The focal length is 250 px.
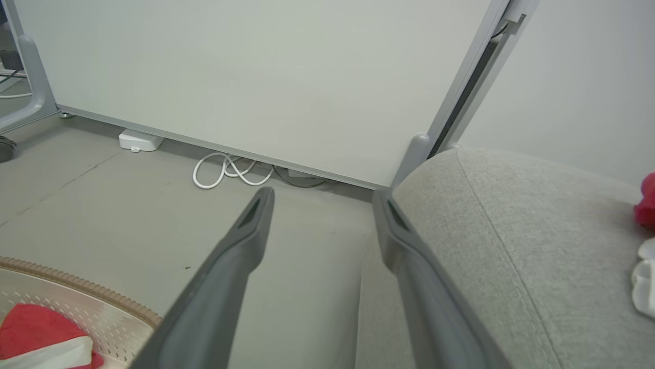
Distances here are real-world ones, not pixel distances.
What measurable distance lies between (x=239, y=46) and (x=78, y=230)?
47.1 cm

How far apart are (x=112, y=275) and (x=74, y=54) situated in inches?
20.60

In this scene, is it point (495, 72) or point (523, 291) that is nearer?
point (523, 291)

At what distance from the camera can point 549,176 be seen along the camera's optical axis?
23.2cm

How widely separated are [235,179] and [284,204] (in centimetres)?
15.3

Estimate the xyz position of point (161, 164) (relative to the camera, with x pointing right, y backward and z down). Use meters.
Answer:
(-0.428, -0.652, -0.050)

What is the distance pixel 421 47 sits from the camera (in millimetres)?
464

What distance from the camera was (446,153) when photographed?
1.042 feet

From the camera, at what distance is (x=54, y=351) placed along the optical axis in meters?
0.256

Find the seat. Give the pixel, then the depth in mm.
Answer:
(512, 230), 176 mm

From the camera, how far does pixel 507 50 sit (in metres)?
0.448

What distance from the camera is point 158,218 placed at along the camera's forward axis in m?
0.520

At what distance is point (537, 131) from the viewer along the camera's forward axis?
52.5 cm

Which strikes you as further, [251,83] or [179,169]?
[179,169]

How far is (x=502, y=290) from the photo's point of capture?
147 millimetres

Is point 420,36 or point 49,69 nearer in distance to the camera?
point 420,36

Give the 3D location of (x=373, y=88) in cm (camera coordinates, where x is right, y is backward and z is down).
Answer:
(10.1, -51.8, -19.6)

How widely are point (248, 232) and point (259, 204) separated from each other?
0.015m
